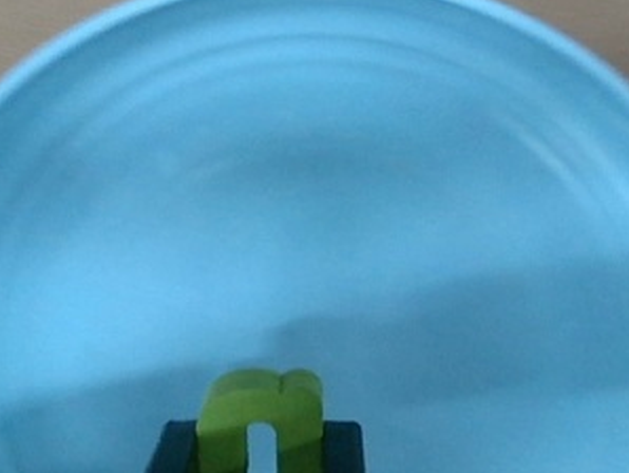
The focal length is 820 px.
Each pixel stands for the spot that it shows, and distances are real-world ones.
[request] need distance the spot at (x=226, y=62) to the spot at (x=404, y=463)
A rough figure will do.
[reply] Straight line: 11 cm.
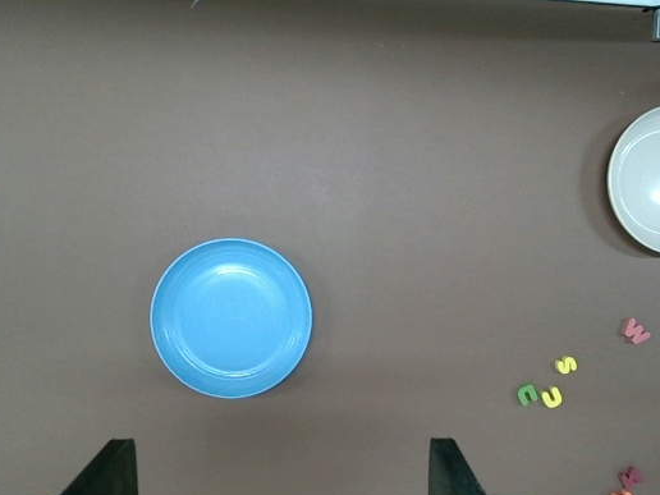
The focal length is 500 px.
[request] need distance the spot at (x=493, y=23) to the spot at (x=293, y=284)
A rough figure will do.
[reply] Straight line: 43 cm.
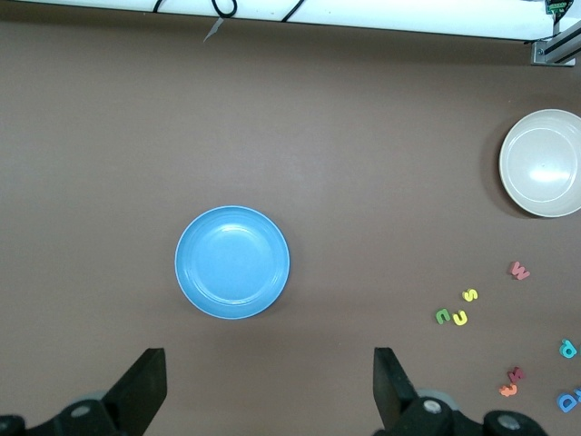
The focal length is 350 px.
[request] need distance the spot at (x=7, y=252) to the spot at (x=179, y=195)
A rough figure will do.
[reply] Straight line: 32 cm.
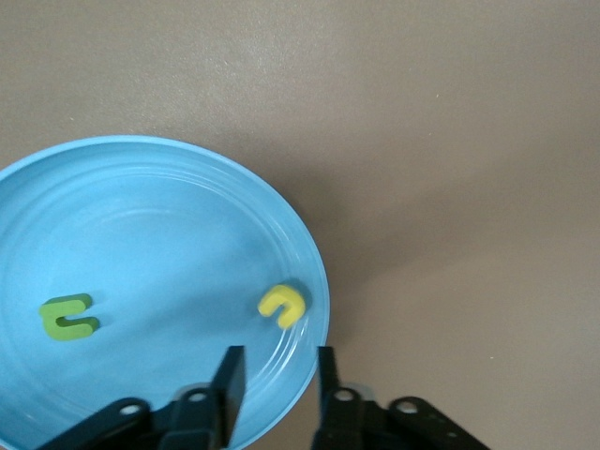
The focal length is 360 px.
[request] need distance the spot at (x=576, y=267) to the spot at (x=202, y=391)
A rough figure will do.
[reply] Straight line: 28 cm.
